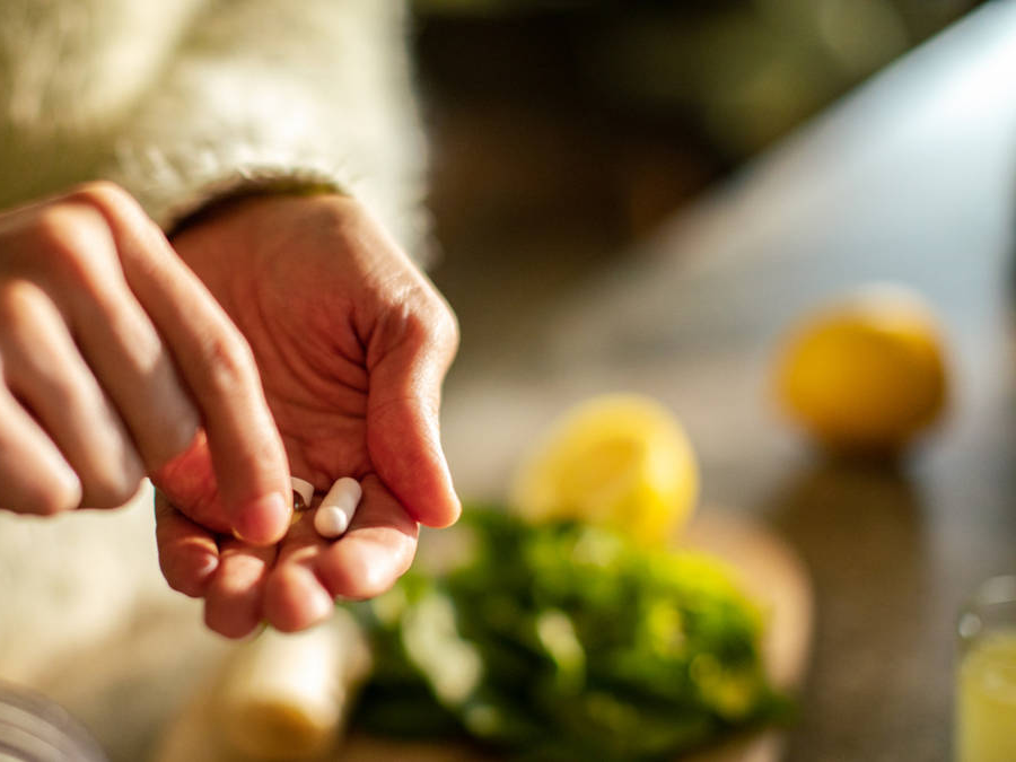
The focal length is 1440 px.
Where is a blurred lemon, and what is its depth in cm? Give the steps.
Position in the image: (612, 470)
Edges: (517, 472), (695, 466)
Size in pixels = sqrt((695 - 517)^2 + (472 - 466)^2) = 178 px
Physical size ≈ 7.5 cm
Depth = focal length * physical size / size in pixels = 1440 * 7.5 / 178 = 60.7 cm
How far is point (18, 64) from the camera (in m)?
0.46
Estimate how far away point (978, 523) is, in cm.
63.4
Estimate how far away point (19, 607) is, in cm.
55.5
